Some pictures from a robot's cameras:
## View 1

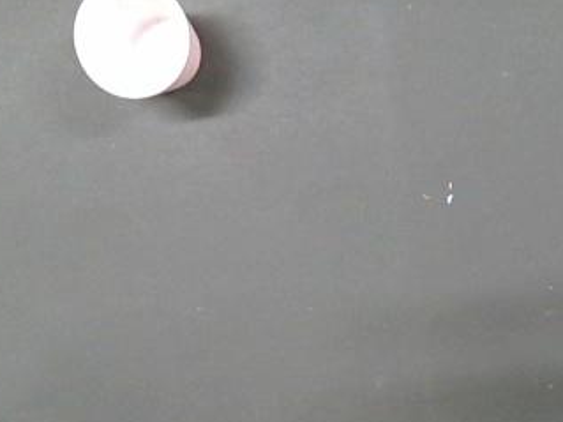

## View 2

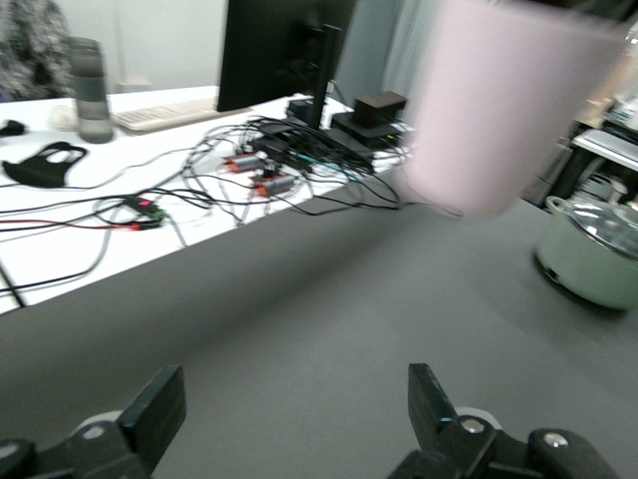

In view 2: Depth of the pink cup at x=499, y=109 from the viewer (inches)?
I'd say 6.0 inches.
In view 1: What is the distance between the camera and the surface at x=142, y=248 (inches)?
It's 22.8 inches away.
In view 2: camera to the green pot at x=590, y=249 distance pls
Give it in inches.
Close to 30.1 inches.
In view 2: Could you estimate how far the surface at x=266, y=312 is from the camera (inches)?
Around 24.1 inches.
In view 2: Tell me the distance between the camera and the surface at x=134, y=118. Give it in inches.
Estimated at 39.4 inches.
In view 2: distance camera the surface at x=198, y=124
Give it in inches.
43.3 inches or so.
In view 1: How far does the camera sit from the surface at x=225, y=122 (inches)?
Somewhere near 22.1 inches.
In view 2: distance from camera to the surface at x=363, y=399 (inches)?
20.9 inches or so.
